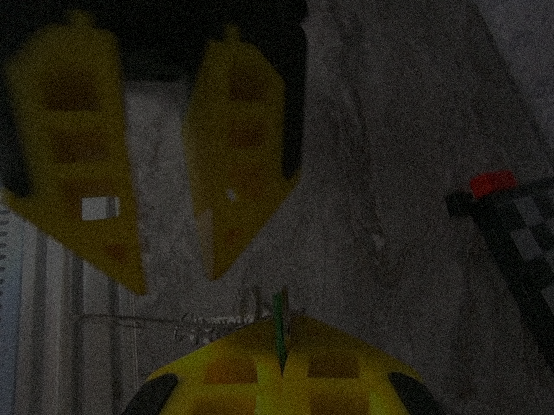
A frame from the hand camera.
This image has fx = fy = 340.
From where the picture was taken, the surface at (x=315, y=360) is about 7.1 centimeters away.
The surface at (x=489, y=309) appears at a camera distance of 44.4 centimeters.
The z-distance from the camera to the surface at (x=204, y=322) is 33.3 centimeters.
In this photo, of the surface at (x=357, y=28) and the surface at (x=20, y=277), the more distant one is the surface at (x=357, y=28).
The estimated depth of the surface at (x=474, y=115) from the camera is 59.1 centimeters.
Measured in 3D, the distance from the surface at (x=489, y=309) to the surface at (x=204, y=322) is 37.1 centimeters.
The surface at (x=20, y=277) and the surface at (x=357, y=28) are 59.4 centimeters apart.
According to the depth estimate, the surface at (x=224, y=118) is 8.4 centimeters from the camera.
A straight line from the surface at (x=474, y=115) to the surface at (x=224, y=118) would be 63.7 centimeters long.
